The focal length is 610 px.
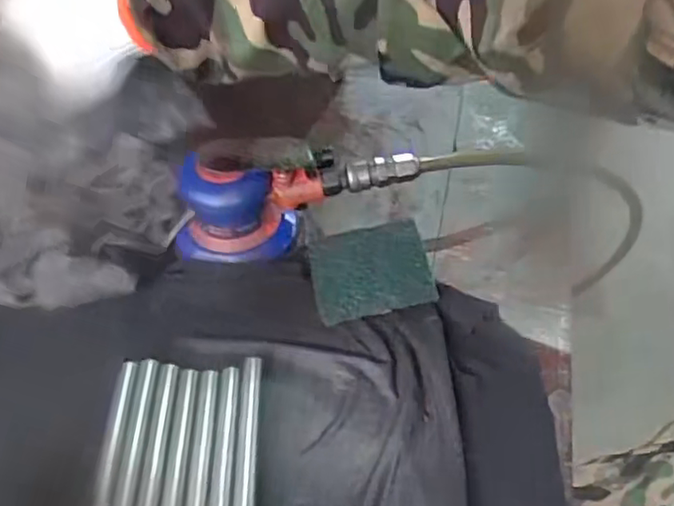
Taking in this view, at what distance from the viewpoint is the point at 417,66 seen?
356 mm

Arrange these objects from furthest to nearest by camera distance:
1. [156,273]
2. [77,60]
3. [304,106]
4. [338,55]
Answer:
[304,106] > [156,273] > [77,60] > [338,55]

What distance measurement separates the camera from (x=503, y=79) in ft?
1.05

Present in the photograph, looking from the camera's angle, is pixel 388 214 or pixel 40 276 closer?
pixel 40 276

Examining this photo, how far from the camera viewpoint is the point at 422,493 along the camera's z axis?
1.207 feet

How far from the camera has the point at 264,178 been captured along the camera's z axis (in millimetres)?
436

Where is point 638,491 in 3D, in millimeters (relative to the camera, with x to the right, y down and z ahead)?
(222, 175, 451)

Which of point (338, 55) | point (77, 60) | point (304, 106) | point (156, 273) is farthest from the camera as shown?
point (304, 106)

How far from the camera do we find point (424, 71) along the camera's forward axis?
36.0 cm

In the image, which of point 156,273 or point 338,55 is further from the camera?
point 156,273

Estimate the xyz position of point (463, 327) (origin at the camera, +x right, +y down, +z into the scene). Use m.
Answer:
(0.091, 0.053, 0.441)

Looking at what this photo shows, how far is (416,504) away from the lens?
0.36m

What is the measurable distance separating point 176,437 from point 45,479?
3.48 inches

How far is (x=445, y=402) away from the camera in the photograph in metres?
0.40

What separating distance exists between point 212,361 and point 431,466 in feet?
0.55

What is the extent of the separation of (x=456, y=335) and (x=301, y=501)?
155 millimetres

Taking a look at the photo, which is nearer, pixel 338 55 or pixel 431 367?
pixel 338 55

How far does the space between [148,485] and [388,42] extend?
30.9 centimetres

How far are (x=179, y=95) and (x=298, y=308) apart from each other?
0.19 m

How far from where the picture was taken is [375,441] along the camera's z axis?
394 mm

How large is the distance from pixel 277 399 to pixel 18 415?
17.9cm

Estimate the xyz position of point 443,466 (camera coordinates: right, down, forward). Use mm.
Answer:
(65, 131, 377)

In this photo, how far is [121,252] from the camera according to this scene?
0.48 metres
